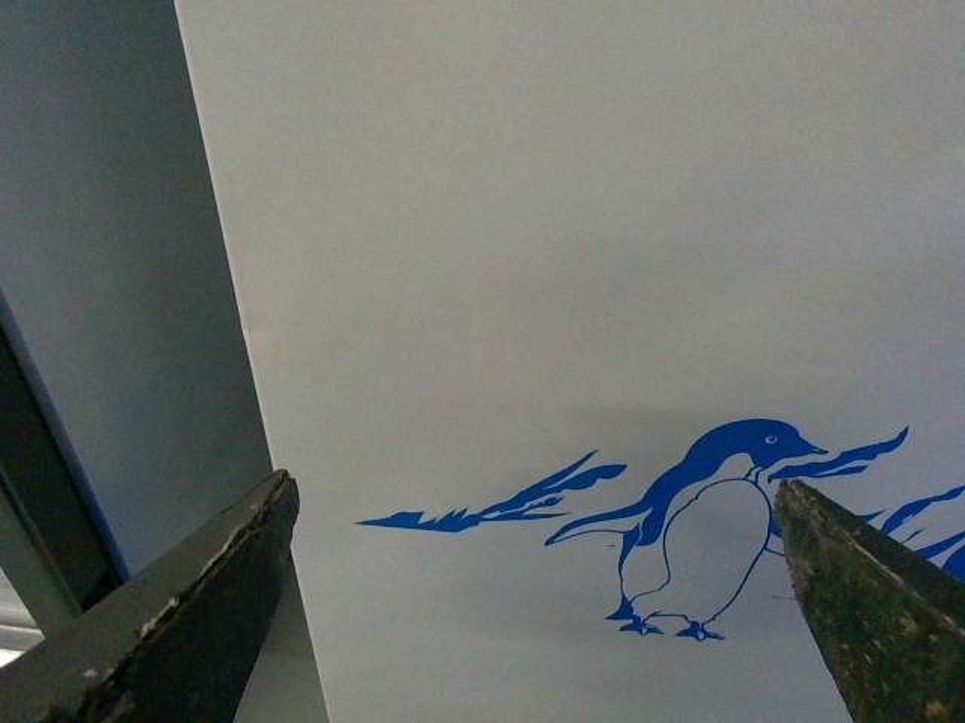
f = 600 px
(1) From this vantage point, how far off is the blue penguin at column 769, row 440? Tell me briefly.
Solution: The range from the camera to the blue penguin at column 769, row 440 is 219 millimeters.
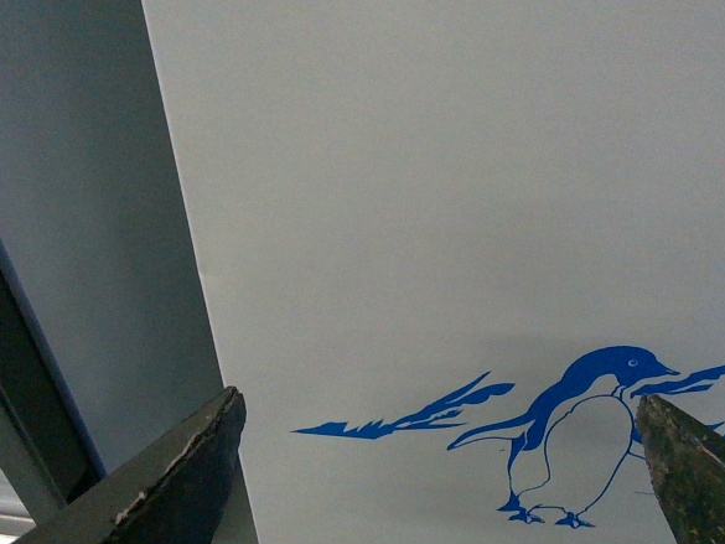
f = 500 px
(2) From this vantage point, how far off is the blue penguin at column 632, row 364? Tell me briefly.
Solution: The range from the camera to the blue penguin at column 632, row 364 is 222 millimeters.
